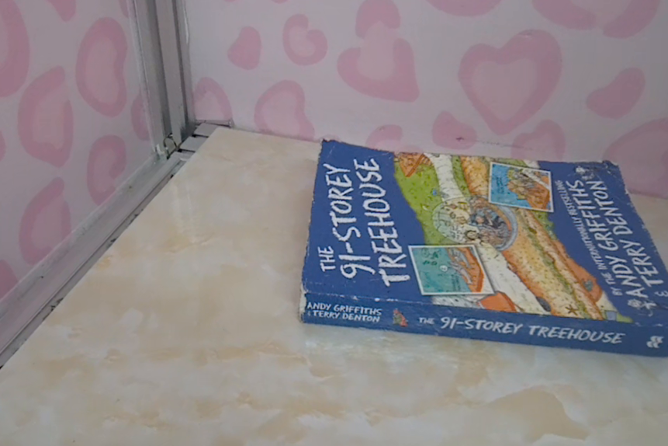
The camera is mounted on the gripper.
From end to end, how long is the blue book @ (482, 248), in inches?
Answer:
Looks like 7.7 inches.
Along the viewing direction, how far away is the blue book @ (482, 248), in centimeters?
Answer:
30.0 centimeters.
